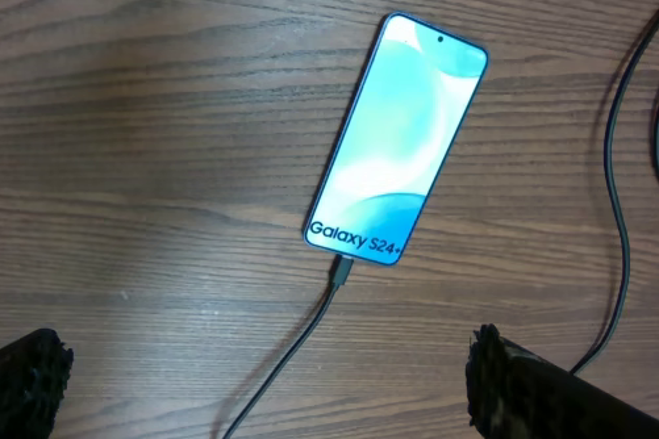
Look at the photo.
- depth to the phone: 0.274 meters
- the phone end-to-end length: 0.160 meters
